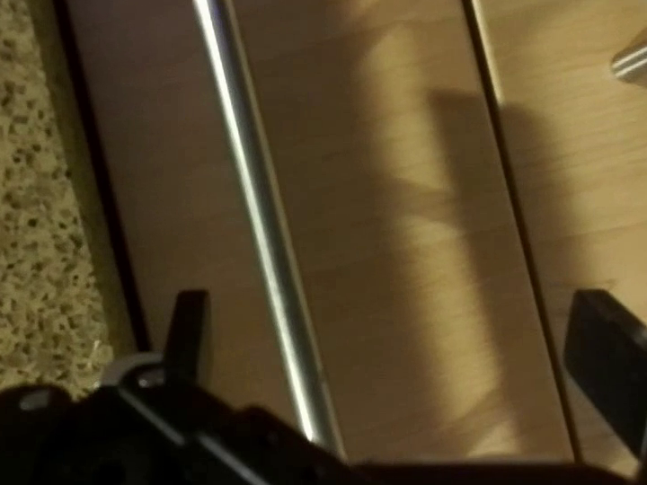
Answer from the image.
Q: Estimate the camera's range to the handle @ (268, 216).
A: It's roughly 0.17 metres from the lens.
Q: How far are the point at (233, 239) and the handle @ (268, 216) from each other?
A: Approximately 0.03 metres.
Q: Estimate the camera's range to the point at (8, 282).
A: Somewhere near 0.16 metres.
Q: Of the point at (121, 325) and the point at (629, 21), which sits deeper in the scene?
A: Probably the point at (629, 21).
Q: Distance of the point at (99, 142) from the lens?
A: 0.20 metres or so.
